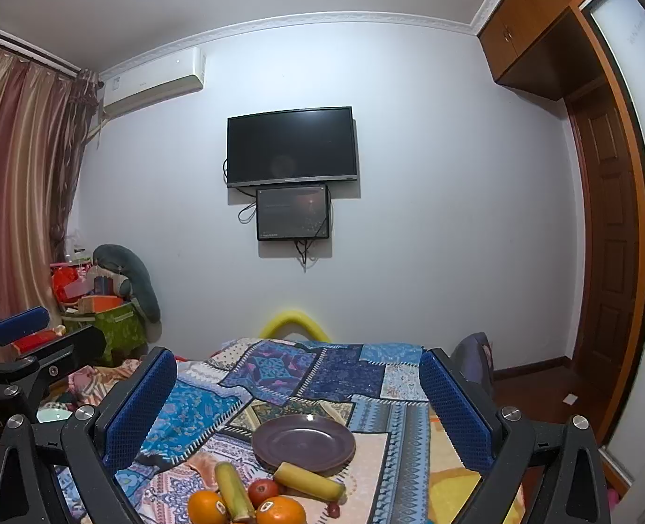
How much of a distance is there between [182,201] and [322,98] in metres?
1.06

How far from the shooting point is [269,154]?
1.51 meters

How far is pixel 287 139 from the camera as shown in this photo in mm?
1502

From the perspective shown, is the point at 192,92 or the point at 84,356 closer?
the point at 84,356

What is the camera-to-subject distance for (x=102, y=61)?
1374 mm

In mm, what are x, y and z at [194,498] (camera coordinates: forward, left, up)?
(265, 165, -321)

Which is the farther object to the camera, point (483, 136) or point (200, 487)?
point (483, 136)

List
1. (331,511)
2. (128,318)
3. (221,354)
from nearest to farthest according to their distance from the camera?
(331,511)
(221,354)
(128,318)

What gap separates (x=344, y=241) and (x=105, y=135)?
1.98 meters

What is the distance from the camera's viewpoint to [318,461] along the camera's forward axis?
0.42m

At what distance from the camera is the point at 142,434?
7.0cm

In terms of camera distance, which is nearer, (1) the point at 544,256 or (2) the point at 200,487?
(2) the point at 200,487

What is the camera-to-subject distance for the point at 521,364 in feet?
5.32

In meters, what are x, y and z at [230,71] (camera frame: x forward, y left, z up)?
(1.544, 0.570, 1.271)

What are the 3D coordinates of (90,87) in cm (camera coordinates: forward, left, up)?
(142.3, 179.3, 143.6)

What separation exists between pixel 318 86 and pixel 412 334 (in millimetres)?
1592

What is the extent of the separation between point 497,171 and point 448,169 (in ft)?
1.17

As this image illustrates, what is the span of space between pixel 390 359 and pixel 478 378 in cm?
92.3

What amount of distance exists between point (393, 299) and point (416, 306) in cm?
14.6

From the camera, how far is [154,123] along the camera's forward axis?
5.237ft

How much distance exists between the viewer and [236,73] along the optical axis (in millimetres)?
1544

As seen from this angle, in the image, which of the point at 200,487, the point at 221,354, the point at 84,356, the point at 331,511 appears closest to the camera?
the point at 84,356

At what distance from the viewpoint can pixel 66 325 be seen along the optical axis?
3.987 feet
